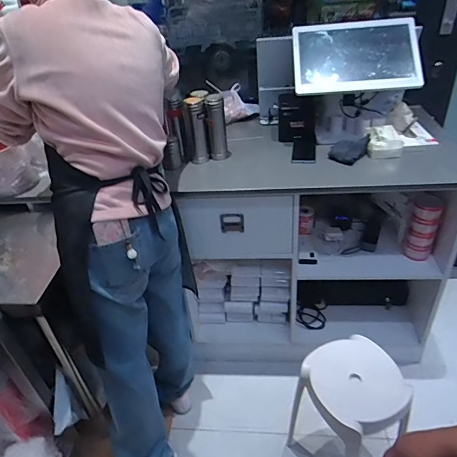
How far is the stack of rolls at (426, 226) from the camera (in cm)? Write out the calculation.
Opposite edges: (431, 194), (416, 261)
True size ≈ 23.2 cm
Apparent size = sqrt((431 - 416)^2 + (261 - 194)^2) = 69 px
Focal length ≈ 390 px
Distance = focal length * true size / apparent size = 390 * 23.2 / 69 = 131.1 cm
